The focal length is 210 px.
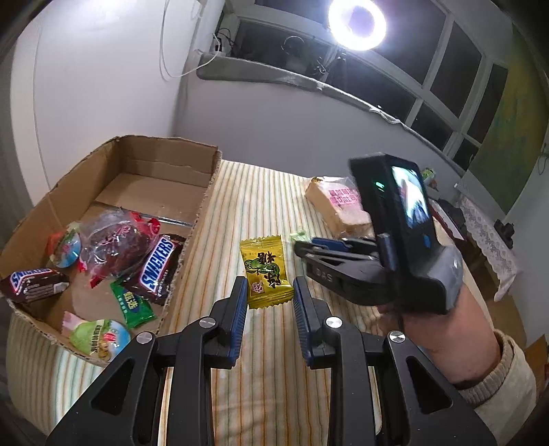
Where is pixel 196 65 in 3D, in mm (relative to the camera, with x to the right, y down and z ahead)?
(-244, -552, 522)

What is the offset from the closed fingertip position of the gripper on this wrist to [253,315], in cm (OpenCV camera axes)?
(-1.4, 4.2, 4.8)

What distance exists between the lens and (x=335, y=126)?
72.5cm

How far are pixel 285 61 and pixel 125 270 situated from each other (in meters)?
1.457

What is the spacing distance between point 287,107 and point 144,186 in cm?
61.3

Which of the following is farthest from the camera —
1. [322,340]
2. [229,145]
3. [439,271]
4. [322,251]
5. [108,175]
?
[229,145]

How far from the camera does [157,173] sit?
0.265 meters

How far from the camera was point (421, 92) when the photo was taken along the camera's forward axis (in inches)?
44.61

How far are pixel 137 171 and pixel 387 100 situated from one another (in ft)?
5.856

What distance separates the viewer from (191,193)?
265 mm

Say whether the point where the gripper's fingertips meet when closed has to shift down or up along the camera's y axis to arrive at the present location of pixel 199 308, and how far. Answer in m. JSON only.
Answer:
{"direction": "down", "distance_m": 0.034}

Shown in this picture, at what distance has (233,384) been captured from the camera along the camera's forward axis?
0.128m

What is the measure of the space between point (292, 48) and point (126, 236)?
1511 millimetres

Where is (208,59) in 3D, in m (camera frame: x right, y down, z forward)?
(-0.204, -0.568, 0.514)

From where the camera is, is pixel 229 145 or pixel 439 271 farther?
pixel 229 145

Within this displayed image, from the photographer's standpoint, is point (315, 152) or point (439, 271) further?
point (315, 152)

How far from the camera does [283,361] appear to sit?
0.153 m

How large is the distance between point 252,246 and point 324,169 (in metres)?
0.820

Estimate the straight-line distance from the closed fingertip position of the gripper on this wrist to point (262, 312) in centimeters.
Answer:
6.7

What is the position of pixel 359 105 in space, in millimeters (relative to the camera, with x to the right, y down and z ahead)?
(348, -478, 661)

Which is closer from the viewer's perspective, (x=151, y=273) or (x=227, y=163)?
(x=151, y=273)

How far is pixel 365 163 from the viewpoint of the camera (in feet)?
0.411

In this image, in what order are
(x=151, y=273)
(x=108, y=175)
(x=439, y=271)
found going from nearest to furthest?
(x=439, y=271), (x=151, y=273), (x=108, y=175)

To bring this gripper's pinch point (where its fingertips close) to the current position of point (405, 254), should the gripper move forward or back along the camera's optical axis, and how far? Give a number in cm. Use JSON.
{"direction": "back", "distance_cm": 2.3}

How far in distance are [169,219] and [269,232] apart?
123 mm

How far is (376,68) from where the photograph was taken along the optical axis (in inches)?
41.84

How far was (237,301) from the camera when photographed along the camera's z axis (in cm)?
9.7
